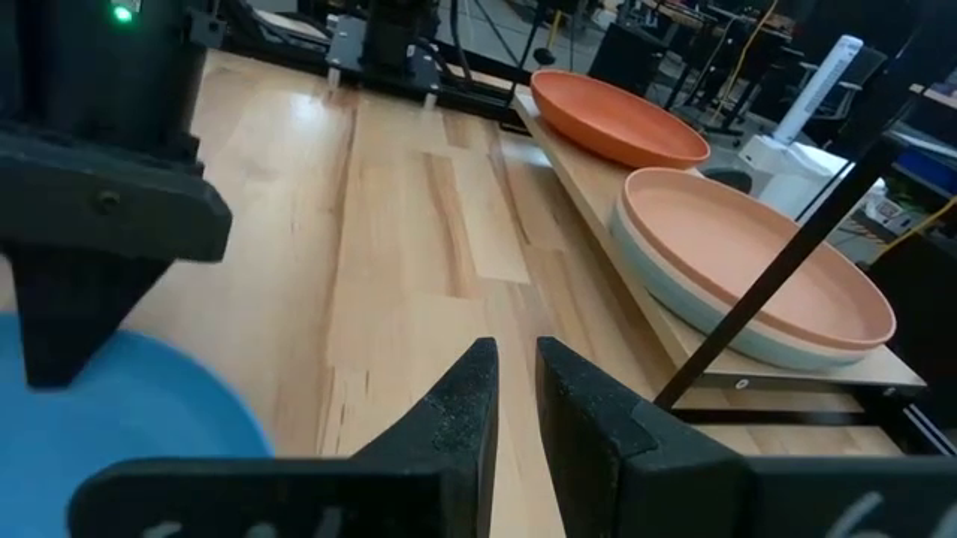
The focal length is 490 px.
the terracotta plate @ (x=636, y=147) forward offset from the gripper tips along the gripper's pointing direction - 0.35 metres
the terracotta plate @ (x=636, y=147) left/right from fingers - Right: 0.13 metres
